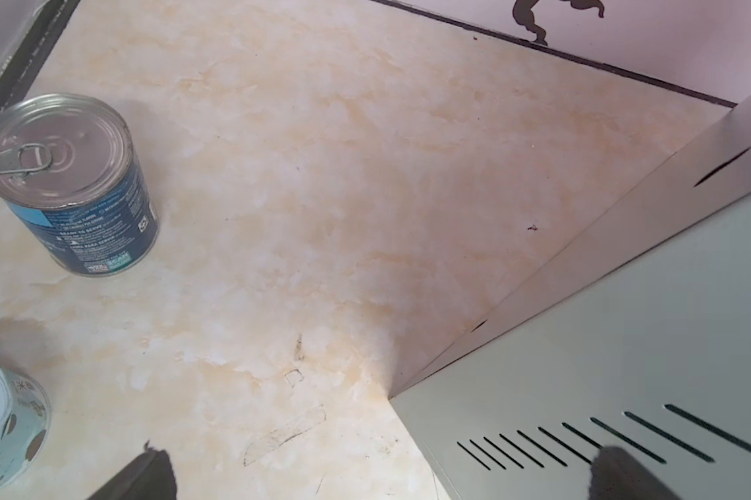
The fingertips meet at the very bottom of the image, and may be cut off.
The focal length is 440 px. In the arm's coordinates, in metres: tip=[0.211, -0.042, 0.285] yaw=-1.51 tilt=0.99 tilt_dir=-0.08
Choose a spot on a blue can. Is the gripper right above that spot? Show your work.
Blue can: pixel (60, 169)
Where the gripper would land: (293, 490)
Error right in the picture ≈ -0.170 m
Error up in the picture ≈ 0.170 m
Picture right, in the arm's axes = (cos(yaw), sin(yaw)) = (cos(-1.51), sin(-1.51)) = (0.061, -0.998)
Picture up, in the arm's axes = (-sin(yaw), cos(yaw)) = (0.998, 0.061)
Move = error right * picture right + error up * picture up = -0.170 * (0.061, -0.998) + 0.170 * (0.998, 0.061) = (0.159, 0.180) m
Target = tip + move = (0.211, -0.042) + (0.159, 0.180) = (0.370, 0.138) m
Distance to move = sqrt(0.159^2 + 0.180^2) = 0.240 m
Lined up (within 0.02 m)? 0.240 >= 0.02, so no
